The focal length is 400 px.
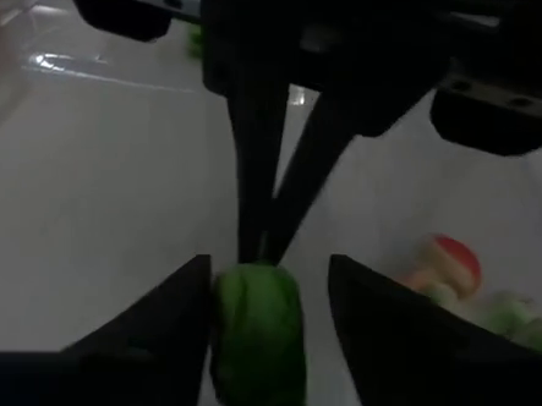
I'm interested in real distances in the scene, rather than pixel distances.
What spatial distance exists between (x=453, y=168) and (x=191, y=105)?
0.168m

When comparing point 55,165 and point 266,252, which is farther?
point 55,165

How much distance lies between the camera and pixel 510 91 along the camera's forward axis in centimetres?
12.8

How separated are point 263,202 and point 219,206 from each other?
0.233ft

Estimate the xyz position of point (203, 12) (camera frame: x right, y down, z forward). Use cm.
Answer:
(-2.2, -6.1, 12.7)

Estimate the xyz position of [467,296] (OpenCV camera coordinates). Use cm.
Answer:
(7.5, 3.6, 15.7)

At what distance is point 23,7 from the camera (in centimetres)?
32.5

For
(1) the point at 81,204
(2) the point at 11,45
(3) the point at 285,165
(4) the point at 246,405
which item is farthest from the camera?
(2) the point at 11,45

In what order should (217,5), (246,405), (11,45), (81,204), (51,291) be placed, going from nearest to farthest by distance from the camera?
(246,405)
(217,5)
(51,291)
(81,204)
(11,45)

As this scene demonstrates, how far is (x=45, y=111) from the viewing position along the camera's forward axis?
0.767 ft

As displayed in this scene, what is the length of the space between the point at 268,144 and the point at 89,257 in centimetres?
10.0

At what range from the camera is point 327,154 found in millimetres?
134

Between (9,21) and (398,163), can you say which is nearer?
(398,163)

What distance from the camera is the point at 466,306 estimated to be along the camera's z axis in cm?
15.6

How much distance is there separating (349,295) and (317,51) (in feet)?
0.290

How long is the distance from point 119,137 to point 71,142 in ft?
0.088

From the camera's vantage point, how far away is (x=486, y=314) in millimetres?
155

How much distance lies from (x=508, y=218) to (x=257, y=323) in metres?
0.183

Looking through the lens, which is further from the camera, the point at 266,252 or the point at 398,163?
the point at 398,163

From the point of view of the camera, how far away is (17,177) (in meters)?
0.196

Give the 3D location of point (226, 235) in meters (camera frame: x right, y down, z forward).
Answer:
(-0.021, 0.015, 0.188)

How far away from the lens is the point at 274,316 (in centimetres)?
9.3

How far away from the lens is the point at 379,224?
0.204 m
